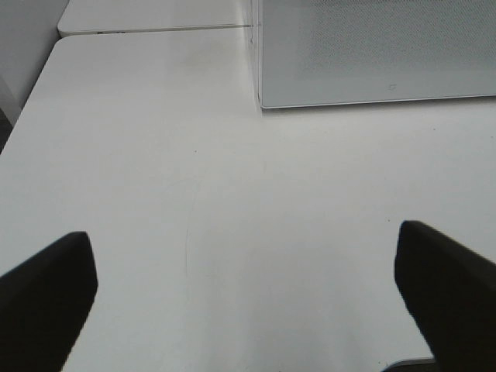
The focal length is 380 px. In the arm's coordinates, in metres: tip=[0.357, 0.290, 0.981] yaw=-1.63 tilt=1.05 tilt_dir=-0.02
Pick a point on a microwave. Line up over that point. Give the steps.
Microwave: pixel (372, 54)
Going straight down, the gripper lands: below the image
Offset right in the image ≈ 0.151 m
Offset up in the image ≈ 0.361 m
Image right, in the arm's axes = (cos(yaw), sin(yaw)) = (cos(-1.63), sin(-1.63)) = (-0.059, -0.998)
Image up, in the arm's axes = (-sin(yaw), cos(yaw)) = (0.998, -0.059)
Move = offset right × image right + offset up × image up = 0.151 × (-0.059, -0.998) + 0.361 × (0.998, -0.059) = (0.351, -0.172) m
Target = tip + move = (0.357, 0.290) + (0.351, -0.172) = (0.708, 0.118) m
Length of the move = √(0.351² + (-0.172)²) = 0.391 m
Already lined up (within 0.02 m)? 0.391 ≥ 0.02, so no
